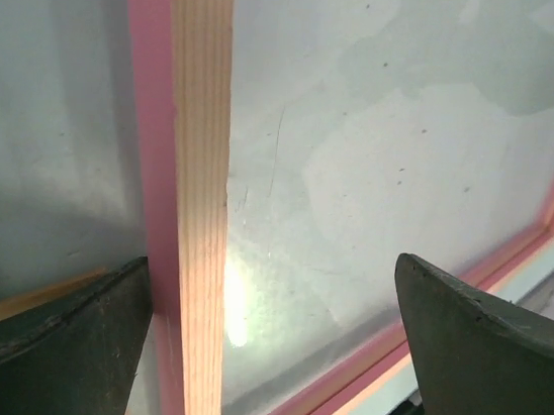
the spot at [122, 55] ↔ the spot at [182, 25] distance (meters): 0.023
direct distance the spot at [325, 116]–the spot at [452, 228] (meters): 0.182
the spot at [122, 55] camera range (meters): 0.112
